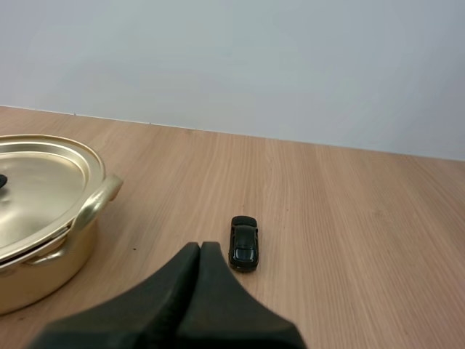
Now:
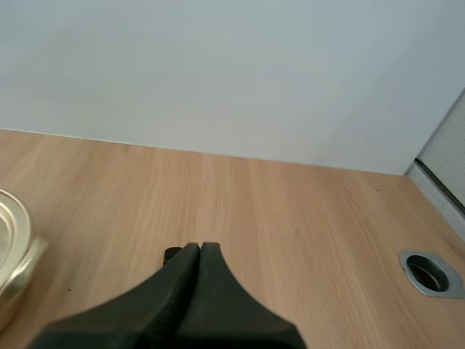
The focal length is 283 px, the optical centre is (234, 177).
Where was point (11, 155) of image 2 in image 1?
[85, 135]
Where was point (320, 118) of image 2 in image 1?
[396, 95]
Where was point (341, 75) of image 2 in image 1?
[424, 43]
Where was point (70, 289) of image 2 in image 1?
[134, 249]
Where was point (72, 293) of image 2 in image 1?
[137, 252]
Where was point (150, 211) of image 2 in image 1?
[214, 186]
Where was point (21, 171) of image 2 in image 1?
[93, 148]
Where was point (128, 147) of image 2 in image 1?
[191, 131]
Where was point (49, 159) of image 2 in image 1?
[118, 139]
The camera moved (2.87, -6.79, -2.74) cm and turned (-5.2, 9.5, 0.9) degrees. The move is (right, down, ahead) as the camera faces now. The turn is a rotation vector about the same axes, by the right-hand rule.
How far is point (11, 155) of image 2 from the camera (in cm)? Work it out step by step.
Same point in image 1: (85, 135)
Lens distortion: small
Without the rotation = (85, 135) rotated by (5.2, -9.5, -0.9) degrees = (14, 105)
Shift in y = 105 - 155 = -50 px
Pixels from centre = 105 - 177 = -72 px
Depth = (focal length · move down - pixels from centre · move ahead) / shift = (283 · (-6.79) - (-72) · (-2.74)) / (-50) = (-1921.57 - 197.28) / (-50) = -2118.85 / (-50) = 42.4 cm
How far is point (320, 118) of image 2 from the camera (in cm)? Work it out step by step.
Same point in image 1: (396, 95)
Lens distortion: small
Without the rotation = (396, 95) rotated by (5.2, -9.5, -0.9) degrees = (341, 72)
Shift in y = 72 - 118 = -46 px
Pixels from centre = 72 - 177 = -105 px
Depth = (focal length · move down - pixels from centre · move ahead) / shift = (283 · (-6.79) - (-105) · (-2.74)) / (-46) = (-1921.57 - 287.7) / (-46) = -2209.27 / (-46) = 48.0 cm
